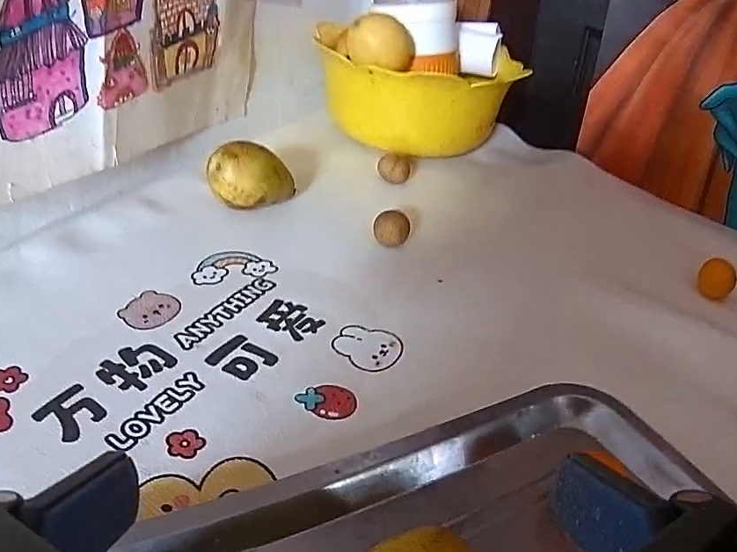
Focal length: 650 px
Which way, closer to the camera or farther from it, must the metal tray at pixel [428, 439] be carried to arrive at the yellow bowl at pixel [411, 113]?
Farther.
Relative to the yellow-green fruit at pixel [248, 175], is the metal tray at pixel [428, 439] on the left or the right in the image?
Right.
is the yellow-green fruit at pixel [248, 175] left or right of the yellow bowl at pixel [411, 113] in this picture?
Left.
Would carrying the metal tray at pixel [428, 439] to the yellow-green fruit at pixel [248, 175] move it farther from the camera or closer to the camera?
Farther.
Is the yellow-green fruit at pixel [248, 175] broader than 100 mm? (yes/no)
No.
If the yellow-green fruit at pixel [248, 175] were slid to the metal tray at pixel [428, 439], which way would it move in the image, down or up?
Down.
